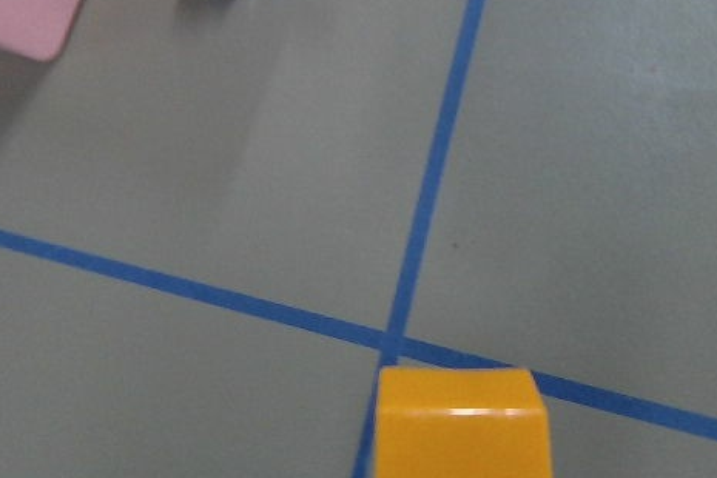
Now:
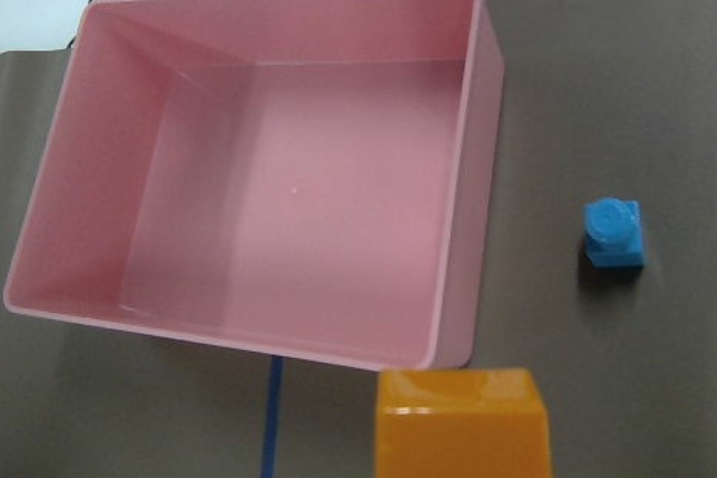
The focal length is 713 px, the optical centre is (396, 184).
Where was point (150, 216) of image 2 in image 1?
out of view
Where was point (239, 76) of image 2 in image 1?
out of view
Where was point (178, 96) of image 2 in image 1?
out of view
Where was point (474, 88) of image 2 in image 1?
out of view
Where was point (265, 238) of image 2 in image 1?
out of view
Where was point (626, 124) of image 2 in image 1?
out of view
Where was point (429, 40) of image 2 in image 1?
out of view
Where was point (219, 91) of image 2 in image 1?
out of view
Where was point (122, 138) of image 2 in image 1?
out of view
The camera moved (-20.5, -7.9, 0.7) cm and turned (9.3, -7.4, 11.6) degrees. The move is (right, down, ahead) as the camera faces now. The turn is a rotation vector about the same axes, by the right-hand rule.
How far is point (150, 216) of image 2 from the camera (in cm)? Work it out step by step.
Same point in image 1: out of view, so can't triangulate
Depth by eye ~ 60.0 cm
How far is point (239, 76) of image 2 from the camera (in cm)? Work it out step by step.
Same point in image 1: out of view, so can't triangulate
Depth by eye ~ 60.9 cm
